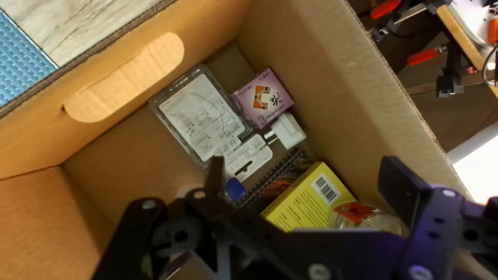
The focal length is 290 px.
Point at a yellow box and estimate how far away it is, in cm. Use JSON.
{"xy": [311, 198], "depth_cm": 43.0}
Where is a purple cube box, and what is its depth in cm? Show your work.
Pixel: (264, 97)
Endpoints: (244, 113), (282, 84)
Span in the image = √((282 - 244)² + (113 - 84)²) = 48 px
Physical span ≈ 6.5 cm
Distance = focal length × physical span / span in the image = 290 × 6.5 / 48 = 39.3 cm
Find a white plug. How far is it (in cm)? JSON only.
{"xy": [288, 130], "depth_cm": 40.3}
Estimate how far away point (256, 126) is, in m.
0.402
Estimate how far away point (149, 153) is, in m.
0.419
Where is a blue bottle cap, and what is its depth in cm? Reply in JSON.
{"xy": [235, 189], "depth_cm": 39.5}
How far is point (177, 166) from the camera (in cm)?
42.8
